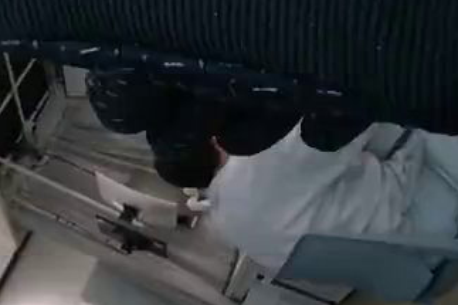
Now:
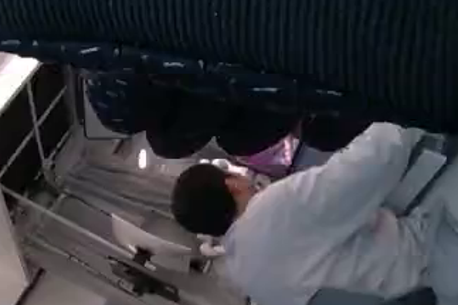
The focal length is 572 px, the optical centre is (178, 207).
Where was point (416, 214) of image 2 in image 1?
[398, 157]
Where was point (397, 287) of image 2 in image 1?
[381, 229]
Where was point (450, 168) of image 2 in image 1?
hidden
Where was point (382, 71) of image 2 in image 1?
on the gripper
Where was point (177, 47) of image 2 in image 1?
on the gripper
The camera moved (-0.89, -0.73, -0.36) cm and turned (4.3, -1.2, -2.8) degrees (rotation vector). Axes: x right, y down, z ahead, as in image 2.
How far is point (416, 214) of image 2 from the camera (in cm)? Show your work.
Same point in image 1: (398, 157)
Lens distortion: small
Corrected for the turn = (398, 157) rotated by (-4.3, 1.2, 2.8) degrees = (412, 211)
Disparity in x = 412 − 416 = -4 px, too small to triangulate
Depth ≈ 115.4 cm
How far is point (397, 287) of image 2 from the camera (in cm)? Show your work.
Same point in image 1: (381, 229)
Lens distortion: small
Corrected for the turn = (381, 229) rotated by (-4.3, 1.2, 2.8) degrees = (394, 283)
Disparity in y = 283 − 287 = -4 px, too small to triangulate
Depth ≈ 109.8 cm
